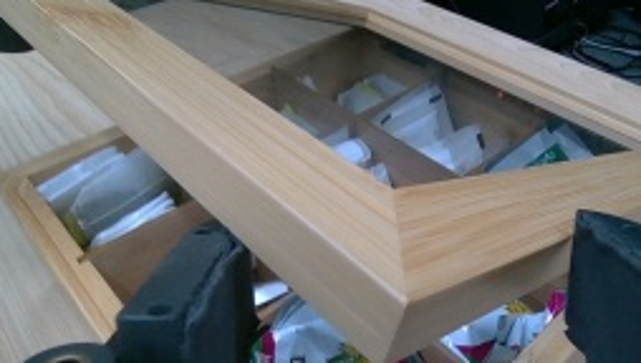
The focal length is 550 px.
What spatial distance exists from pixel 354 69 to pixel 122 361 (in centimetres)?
31.1

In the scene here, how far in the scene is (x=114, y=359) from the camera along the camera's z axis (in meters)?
0.064

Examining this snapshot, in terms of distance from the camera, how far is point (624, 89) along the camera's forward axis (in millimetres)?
428

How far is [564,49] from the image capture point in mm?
1811

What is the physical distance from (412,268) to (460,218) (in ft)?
0.070

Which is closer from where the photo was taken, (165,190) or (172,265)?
(172,265)

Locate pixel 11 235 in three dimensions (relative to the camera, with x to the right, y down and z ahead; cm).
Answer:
(-18.2, 3.3, 33.7)

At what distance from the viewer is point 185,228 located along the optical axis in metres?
0.237

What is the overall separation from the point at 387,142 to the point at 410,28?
109 mm

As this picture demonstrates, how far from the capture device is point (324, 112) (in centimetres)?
29.1

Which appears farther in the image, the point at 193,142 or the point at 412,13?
the point at 412,13

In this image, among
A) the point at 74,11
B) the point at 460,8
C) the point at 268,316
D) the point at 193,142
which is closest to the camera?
the point at 193,142

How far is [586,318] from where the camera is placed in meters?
0.084

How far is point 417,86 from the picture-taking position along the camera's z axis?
299mm

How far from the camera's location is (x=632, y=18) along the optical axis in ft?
6.485

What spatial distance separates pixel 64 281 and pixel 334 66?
0.204 meters

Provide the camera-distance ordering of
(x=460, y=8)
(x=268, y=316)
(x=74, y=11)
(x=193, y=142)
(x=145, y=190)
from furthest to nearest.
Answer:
(x=460, y=8) → (x=145, y=190) → (x=268, y=316) → (x=74, y=11) → (x=193, y=142)

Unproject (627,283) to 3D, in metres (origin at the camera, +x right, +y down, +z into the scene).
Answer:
(0.043, 0.014, 0.073)

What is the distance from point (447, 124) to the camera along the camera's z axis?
0.308m

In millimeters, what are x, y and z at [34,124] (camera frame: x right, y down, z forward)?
(-212, -42, 429)

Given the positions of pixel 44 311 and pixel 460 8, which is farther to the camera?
pixel 460 8

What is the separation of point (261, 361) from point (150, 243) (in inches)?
3.37

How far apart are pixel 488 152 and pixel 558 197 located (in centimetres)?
18.6
